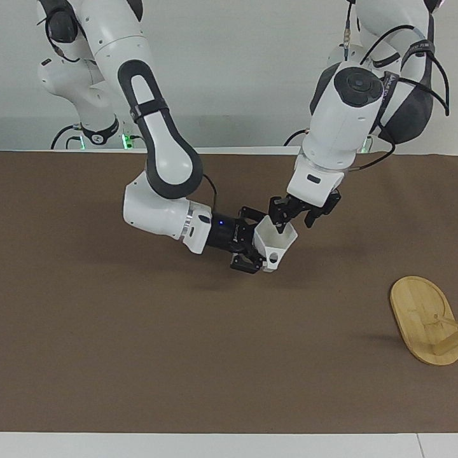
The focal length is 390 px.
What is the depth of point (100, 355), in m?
0.866
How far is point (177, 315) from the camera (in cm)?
92.3
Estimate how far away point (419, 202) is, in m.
1.128
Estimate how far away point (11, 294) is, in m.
0.946
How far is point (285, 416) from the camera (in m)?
0.797
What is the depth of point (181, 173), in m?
0.682
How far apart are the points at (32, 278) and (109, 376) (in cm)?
32.7
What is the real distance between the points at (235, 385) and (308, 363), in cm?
16.9
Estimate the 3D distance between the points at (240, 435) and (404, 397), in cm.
35.6
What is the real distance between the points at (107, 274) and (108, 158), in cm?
41.4
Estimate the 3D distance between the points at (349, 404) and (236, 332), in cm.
27.8
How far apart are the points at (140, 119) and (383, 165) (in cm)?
82.9
